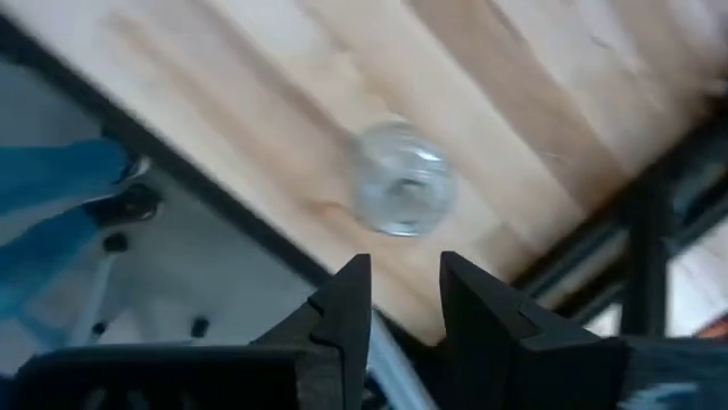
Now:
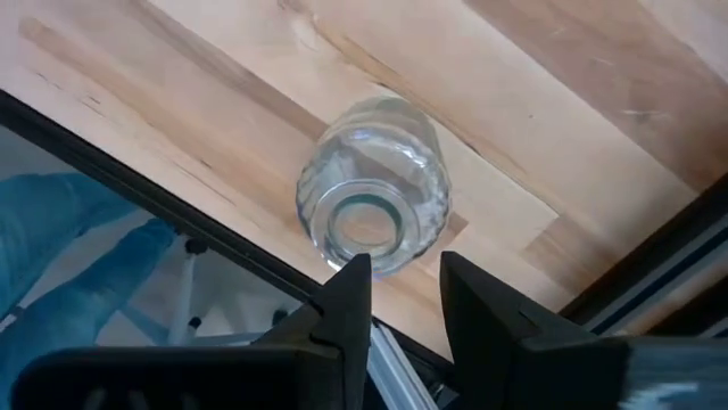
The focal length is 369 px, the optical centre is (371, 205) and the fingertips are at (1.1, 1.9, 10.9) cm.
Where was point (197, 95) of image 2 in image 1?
[250, 96]
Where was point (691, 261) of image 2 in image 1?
[581, 257]
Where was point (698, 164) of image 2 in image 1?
[587, 195]
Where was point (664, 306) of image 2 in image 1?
[560, 291]
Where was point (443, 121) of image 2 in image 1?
[434, 142]
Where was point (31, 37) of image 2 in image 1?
[113, 27]
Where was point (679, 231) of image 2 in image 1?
[575, 239]
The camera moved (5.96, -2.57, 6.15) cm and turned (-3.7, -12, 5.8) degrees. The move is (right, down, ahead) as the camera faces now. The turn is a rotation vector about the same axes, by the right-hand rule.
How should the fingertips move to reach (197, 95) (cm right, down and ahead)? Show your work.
Same point in image 1: (250, 96)
Lens distortion: small
With the camera's turn undone = (250, 96) rotated by (3.7, 12, -5.8) degrees = (318, 84)
Shift in x = 318 − 197 = 121 px
Pixels from centre = 318 − 371 = -53 px
Depth = (focal length × move right − pixels from centre × move ahead) ÷ shift = (369 × 5.96 − (-53) × 6.15) ÷ 121 = (2199.24 − (-325.95)) ÷ 121 = 2525.19 ÷ 121 = 20.9 cm
Right of the camera ≈ -10.0 cm
Down from the camera ≈ -6.3 cm
Offset = (right, down, depth) − fingertips = (-10.0, -6.3, 20.9) − (1.1, 1.9, 10.9) = (-11.1, -8.2, 10.0) cm
If I closed now, would that point be between the fingertips? no
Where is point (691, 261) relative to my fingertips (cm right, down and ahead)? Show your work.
Same point in image 1: (581, 257)
Lens distortion: small
With the camera's turn undone = (581, 257) rotated by (3.7, 12, -5.8) degrees = (701, 210)
Shift in y = 210 − 261 = -51 px
Pixels from centre = 210 − 205 = 5 px
Depth = (focal length × move down − pixels from centre × move ahead) ÷ shift = (369 × (-2.57) − 5 × 6.15) ÷ (-51) = (-948.33 − 30.75) ÷ (-51) = -979.08 ÷ (-51) = 19.2 cm
Right of the camera ≈ 16.9 cm
Down from the camera ≈ 3.0 cm
Offset = (right, down, depth) − fingertips = (16.9, 3.0, 19.2) − (1.1, 1.9, 10.9) = (15.8, 1.1, 8.3) cm
If I closed now, would that point be between the fingertips? no
